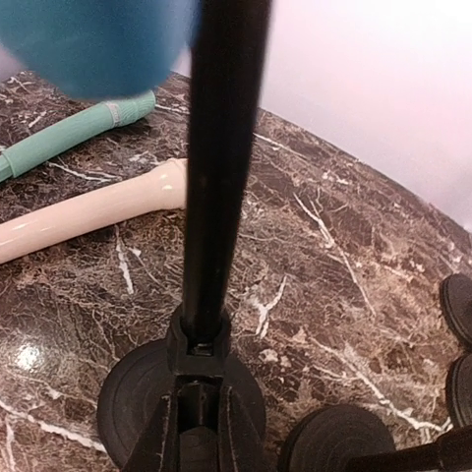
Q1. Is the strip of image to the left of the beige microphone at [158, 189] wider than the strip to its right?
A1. no

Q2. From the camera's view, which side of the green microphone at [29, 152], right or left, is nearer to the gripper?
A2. right

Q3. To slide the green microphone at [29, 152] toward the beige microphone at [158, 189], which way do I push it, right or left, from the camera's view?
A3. right

